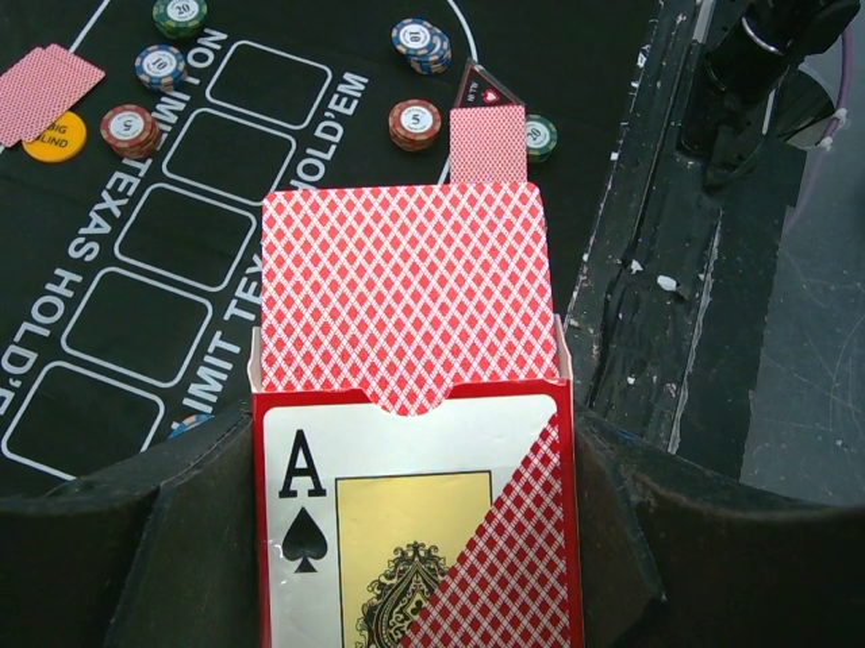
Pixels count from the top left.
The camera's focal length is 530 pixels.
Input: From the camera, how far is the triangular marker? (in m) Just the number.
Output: 0.467
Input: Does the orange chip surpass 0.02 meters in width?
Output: yep
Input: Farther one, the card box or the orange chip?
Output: orange chip
